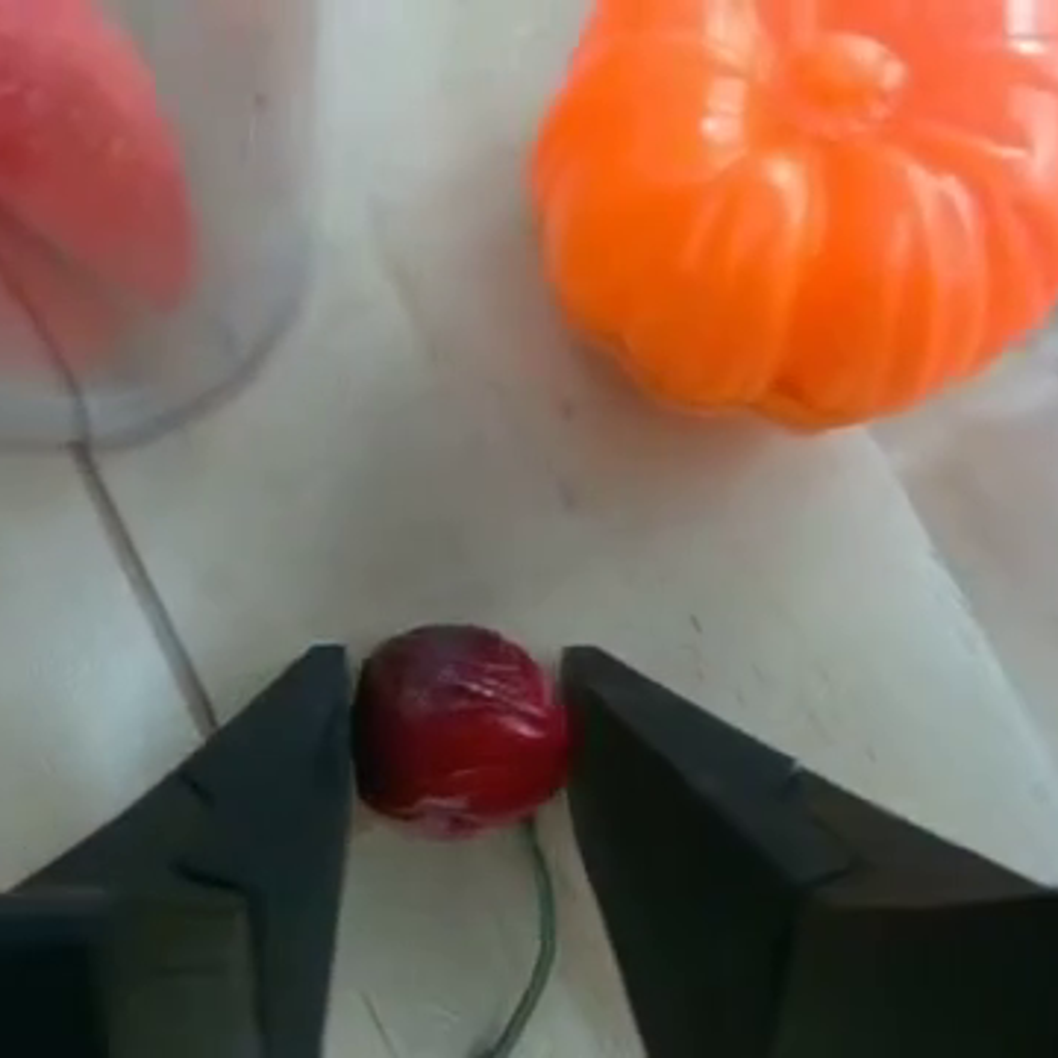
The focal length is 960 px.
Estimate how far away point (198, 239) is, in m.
0.118
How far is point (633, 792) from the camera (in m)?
0.084
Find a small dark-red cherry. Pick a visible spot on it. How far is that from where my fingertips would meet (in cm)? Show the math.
Where the fingertips would meet: at (484, 692), depth ~ 10.9 cm
Small dark-red cherry: at (459, 730), depth ~ 9.5 cm
Ahead = object depth - fingertip depth = 9.5 - 10.9 = -1.4 cm
Right of the fingertips ~ -0.4 cm
Down from the fingertips ~ 0.1 cm
Distance = sqrt(ahead**2 + right**2 + down**2) = sqrt((-1.4)**2 + (-0.4)**2 + 0.1**2) = 1.5 cm
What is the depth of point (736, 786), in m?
0.072
